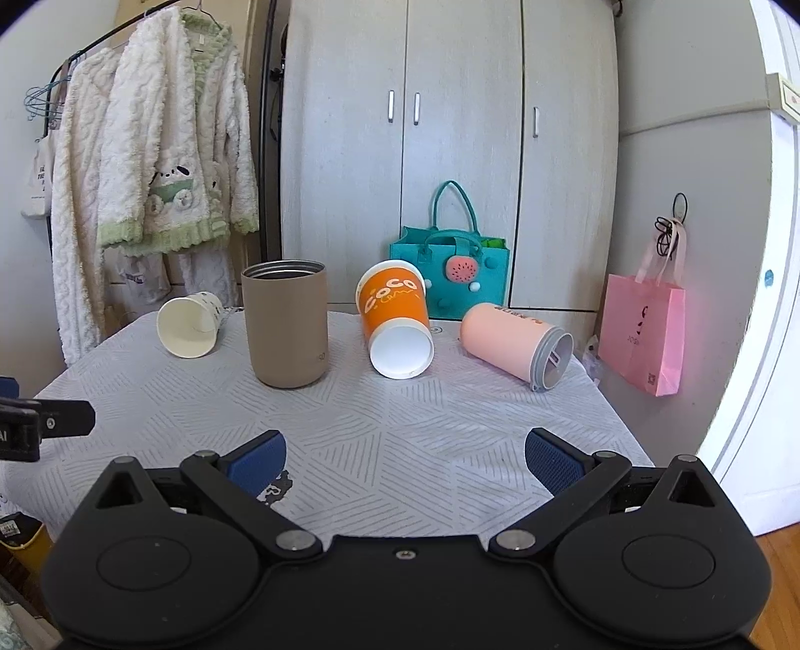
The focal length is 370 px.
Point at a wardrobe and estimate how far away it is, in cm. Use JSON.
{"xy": [404, 95], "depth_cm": 88.1}
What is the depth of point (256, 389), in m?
0.316
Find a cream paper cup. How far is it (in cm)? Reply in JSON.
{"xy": [187, 323], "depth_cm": 36.0}
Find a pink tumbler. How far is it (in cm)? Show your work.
Position in the image: (523, 346)
Edge pixels: (500, 367), (529, 317)
Apparent span = sqrt((529 - 500)^2 + (367 - 317)^2) = 58 px
Real span: about 5.7 cm
Depth = focal length * real span / apparent span = 370 * 5.7 / 58 = 36.4 cm
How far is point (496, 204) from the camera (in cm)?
102.9
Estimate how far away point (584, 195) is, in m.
1.027
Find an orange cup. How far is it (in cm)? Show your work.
Position in the image: (390, 294)
Edge pixels: (362, 324), (427, 315)
Apparent span = sqrt((427 - 362)^2 + (324 - 315)^2) = 66 px
Real span: about 6.5 cm
Depth = focal length * real span / apparent span = 370 * 6.5 / 66 = 36.4 cm
